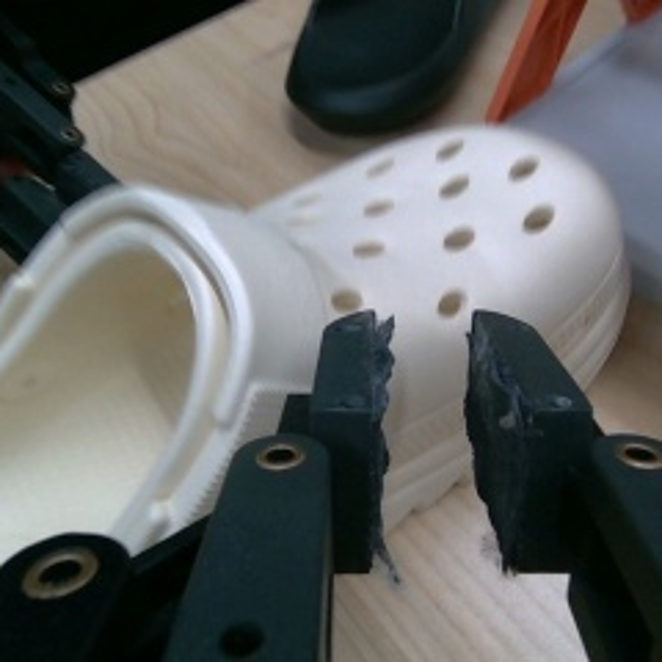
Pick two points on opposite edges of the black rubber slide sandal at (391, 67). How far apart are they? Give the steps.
Physical size ≈ 8.3 cm
Edges: (291, 67), (459, 67)
Apparent size = 459 − 291 = 168 px
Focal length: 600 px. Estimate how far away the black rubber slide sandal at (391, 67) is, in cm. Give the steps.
Depth = focal length × physical size / apparent size = 600 × 8.3 / 168 = 29.6 cm
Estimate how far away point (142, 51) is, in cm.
39.3
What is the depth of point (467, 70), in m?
0.319
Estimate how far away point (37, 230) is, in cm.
17.2
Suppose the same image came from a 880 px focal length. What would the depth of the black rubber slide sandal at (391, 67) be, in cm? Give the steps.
Depth = focal length × physical size / apparent size = 880 × 8.3 / 168 = 43.5 cm
